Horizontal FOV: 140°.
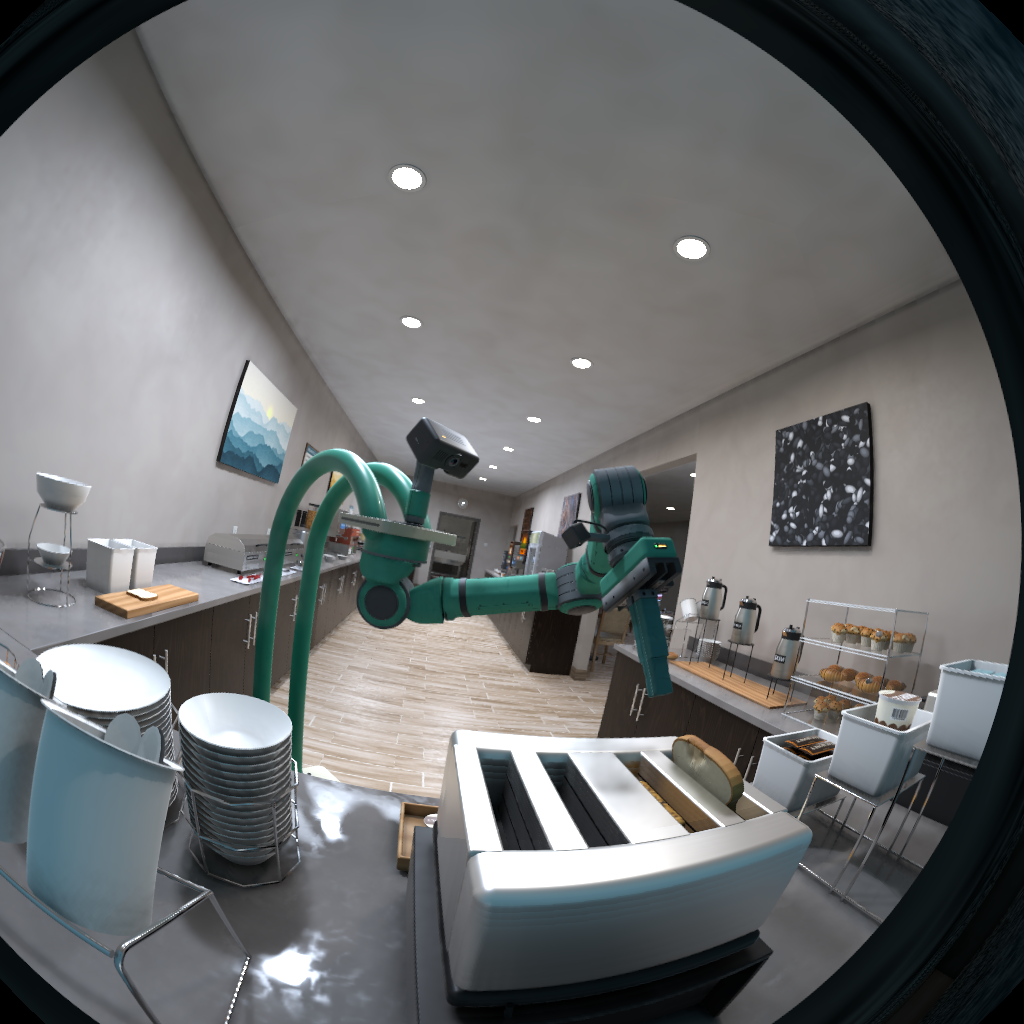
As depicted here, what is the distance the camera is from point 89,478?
1156mm

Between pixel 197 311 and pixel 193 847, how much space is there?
2.465m

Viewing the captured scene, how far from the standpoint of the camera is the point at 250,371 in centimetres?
247.6

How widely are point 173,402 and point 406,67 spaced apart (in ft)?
6.496

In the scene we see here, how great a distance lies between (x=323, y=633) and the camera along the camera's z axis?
4.020 metres

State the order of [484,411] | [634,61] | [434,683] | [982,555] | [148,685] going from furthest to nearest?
1. [484,411]
2. [434,683]
3. [982,555]
4. [634,61]
5. [148,685]

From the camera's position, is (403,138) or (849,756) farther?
(403,138)

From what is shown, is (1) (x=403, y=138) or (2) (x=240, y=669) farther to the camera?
(2) (x=240, y=669)

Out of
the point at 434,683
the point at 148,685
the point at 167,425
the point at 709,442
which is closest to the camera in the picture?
the point at 148,685

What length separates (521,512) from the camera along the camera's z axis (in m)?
9.964

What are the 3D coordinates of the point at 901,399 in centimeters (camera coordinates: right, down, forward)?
(186.7, -53.9, 132.9)

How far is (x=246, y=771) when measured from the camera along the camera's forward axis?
0.334 m

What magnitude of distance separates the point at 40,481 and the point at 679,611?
372.0cm

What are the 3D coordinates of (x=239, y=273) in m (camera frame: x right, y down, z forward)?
(-1.723, -1.508, 1.943)

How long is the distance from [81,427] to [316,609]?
9.430ft

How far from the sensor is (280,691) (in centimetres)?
264.0

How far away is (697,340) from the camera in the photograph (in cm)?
231.4

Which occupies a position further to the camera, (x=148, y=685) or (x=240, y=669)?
(x=240, y=669)

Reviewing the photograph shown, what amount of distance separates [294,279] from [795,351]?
3.300 meters

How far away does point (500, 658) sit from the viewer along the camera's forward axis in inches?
206.26

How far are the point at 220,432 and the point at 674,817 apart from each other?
10.051 feet

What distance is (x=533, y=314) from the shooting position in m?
2.461

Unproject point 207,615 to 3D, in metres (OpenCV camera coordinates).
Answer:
(-1.408, 0.478, 1.533)
